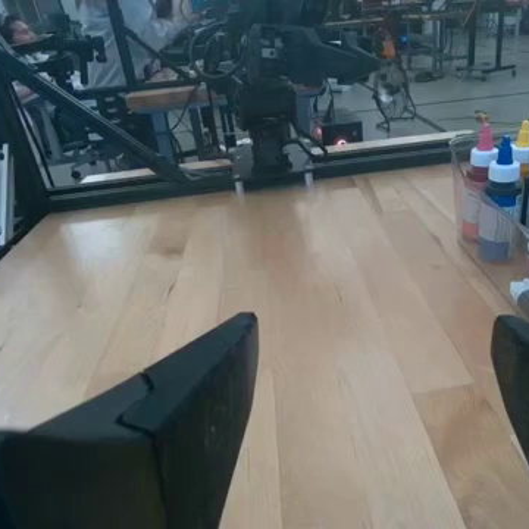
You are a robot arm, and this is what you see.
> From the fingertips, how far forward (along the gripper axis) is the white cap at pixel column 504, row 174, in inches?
13.4
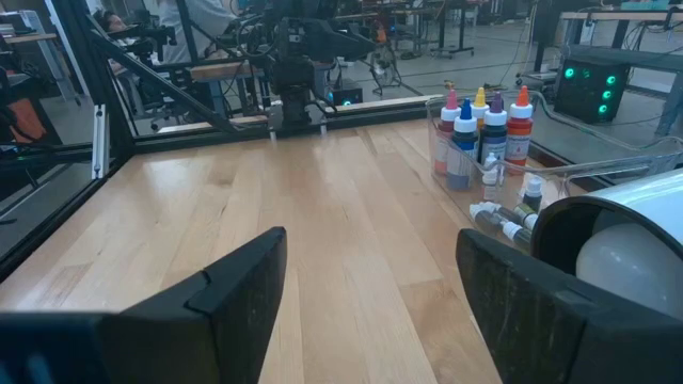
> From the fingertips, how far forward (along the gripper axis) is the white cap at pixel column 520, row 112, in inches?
14.2
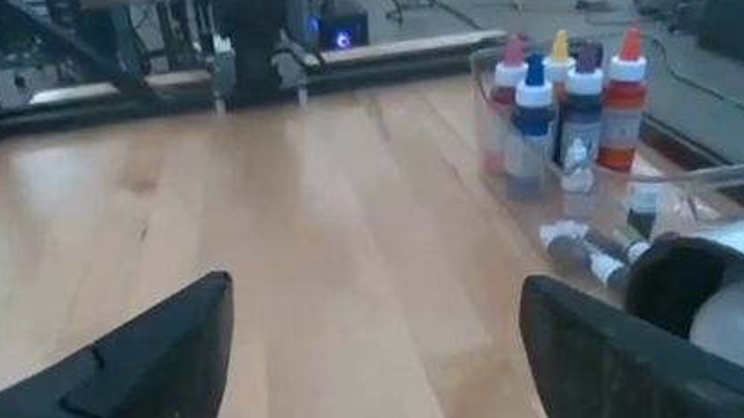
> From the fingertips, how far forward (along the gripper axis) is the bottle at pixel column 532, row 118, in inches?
13.9
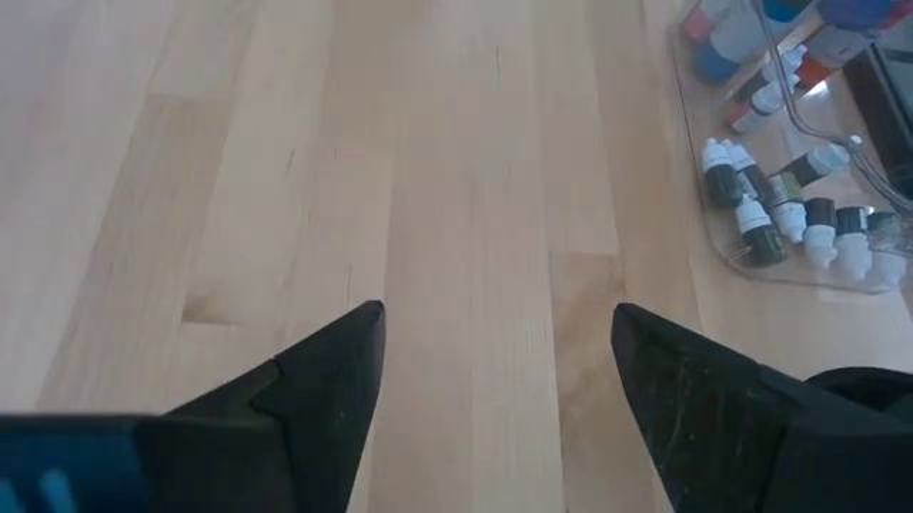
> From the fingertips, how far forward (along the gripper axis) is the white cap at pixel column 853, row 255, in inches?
7.0
